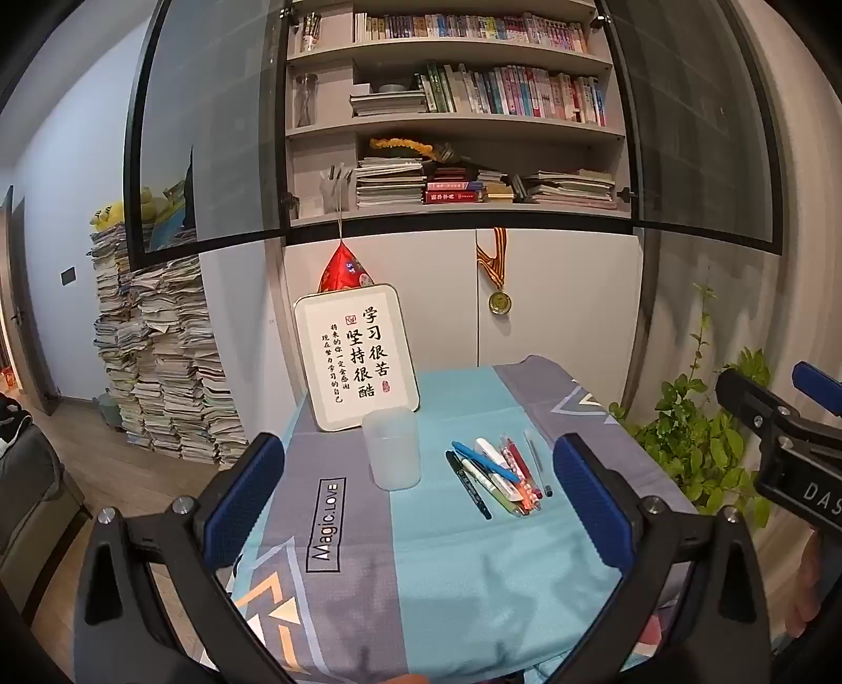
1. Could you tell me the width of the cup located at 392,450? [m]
0.066 m
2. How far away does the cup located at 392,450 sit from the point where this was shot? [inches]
14.9 in
